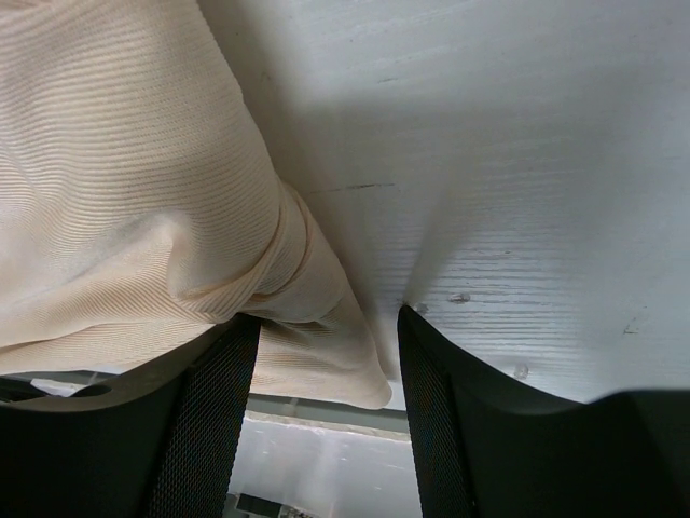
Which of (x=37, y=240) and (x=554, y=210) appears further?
(x=37, y=240)

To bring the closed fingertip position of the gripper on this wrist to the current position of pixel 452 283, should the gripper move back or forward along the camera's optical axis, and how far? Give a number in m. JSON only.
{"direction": "back", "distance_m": 0.019}

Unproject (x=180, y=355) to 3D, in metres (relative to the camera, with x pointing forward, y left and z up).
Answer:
(0.097, 0.038, -0.021)

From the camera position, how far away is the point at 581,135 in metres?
0.082

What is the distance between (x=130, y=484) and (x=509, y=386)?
0.066m

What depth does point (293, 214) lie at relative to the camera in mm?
101

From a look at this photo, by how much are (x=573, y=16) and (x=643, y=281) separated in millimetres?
73

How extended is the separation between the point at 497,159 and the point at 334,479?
39.7 centimetres

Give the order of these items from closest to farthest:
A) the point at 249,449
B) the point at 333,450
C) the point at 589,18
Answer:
the point at 589,18, the point at 333,450, the point at 249,449

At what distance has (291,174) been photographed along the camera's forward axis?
4.32 inches

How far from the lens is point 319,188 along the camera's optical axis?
111mm

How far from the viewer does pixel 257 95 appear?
93 mm

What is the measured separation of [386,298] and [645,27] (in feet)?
0.325

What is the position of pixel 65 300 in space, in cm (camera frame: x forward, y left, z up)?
(16.5, 11.0, -1.4)

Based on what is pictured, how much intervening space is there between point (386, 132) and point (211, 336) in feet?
0.222

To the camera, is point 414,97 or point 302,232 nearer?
point 414,97

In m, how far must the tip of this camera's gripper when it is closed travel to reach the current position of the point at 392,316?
0.024

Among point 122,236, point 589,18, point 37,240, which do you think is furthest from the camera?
point 37,240

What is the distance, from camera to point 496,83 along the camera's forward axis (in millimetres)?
79

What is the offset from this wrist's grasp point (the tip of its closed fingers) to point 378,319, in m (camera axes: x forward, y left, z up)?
(0.009, -0.019, -0.004)

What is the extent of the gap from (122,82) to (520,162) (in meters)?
0.079

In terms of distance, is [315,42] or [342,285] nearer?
[315,42]

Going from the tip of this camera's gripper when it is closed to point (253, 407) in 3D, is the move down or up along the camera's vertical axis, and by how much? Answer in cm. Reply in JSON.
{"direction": "down", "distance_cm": 8.3}

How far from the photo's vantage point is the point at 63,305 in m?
0.167

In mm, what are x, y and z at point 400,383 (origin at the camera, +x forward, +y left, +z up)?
(202, -26, -56)

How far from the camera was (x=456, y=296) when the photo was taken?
0.134 meters

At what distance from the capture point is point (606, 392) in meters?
0.160
